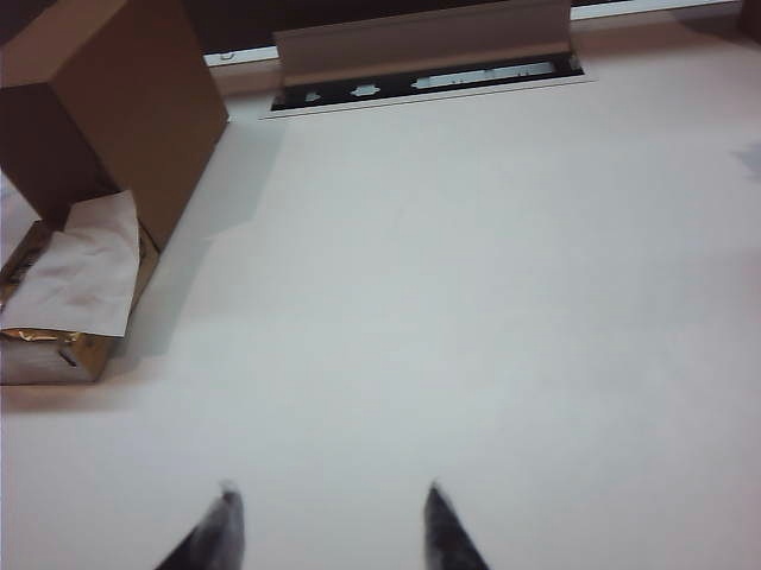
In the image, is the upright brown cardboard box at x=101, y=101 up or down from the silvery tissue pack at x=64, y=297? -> up
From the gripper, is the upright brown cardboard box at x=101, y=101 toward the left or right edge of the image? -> left
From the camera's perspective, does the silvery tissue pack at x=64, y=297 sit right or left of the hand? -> left
